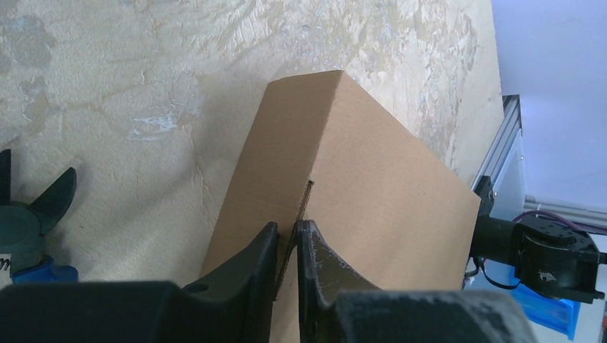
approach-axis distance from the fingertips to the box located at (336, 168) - 2.8 cm
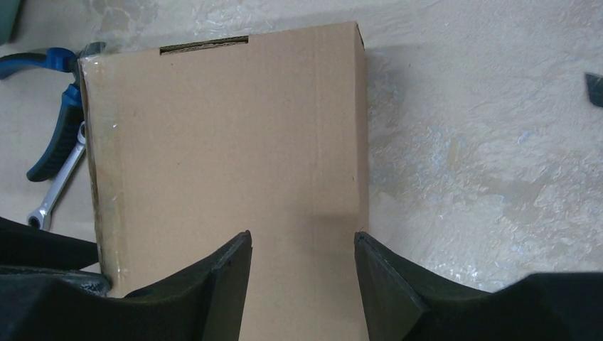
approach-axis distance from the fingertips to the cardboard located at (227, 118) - 6.3 cm
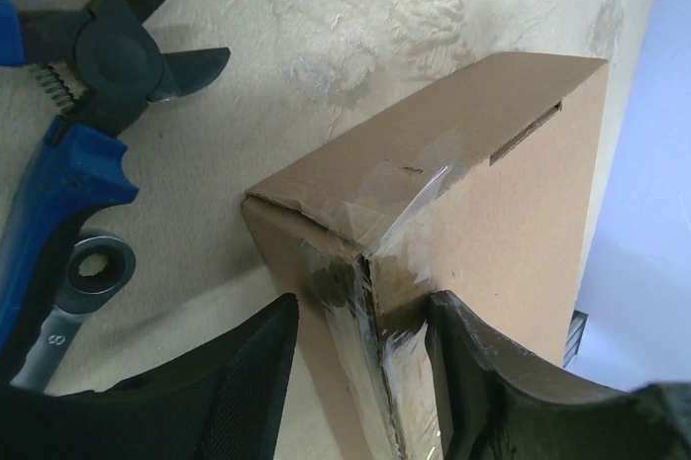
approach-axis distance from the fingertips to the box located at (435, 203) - 0.8 cm
